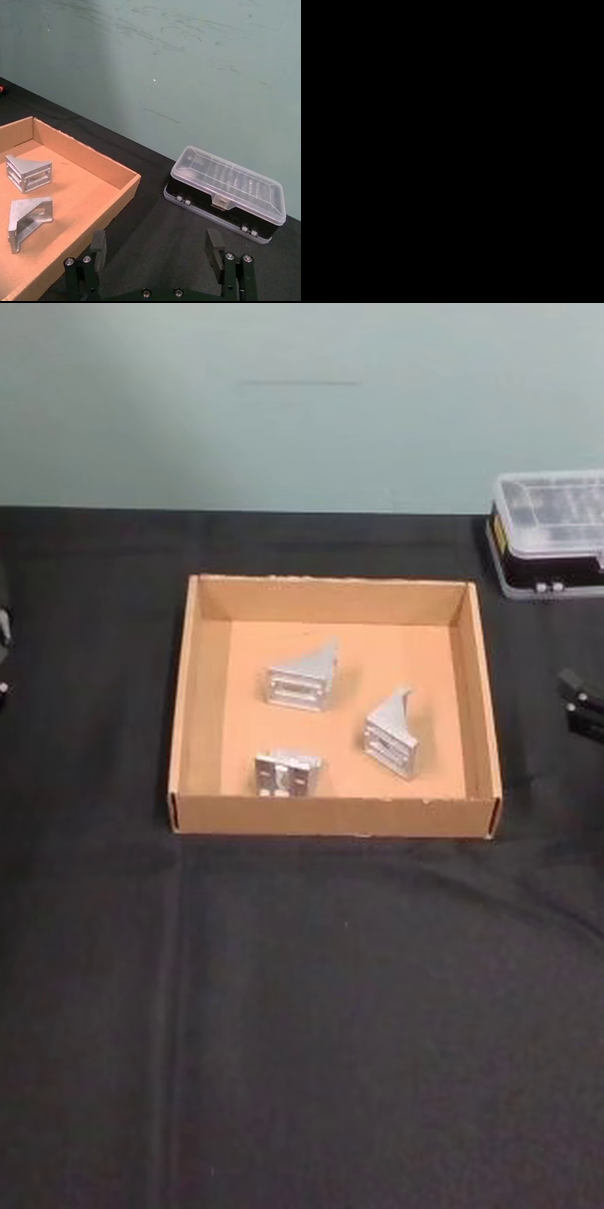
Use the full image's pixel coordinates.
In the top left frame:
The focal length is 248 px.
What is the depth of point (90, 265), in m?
0.131
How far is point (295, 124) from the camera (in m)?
0.560
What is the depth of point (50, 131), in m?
0.377
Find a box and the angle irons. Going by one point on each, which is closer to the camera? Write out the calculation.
Box: pixel (94, 166), depth ~ 35.9 cm
Angle irons: pixel (28, 172), depth ~ 29.6 cm
Depths: 29.6 < 35.9
Closer to the camera: angle irons
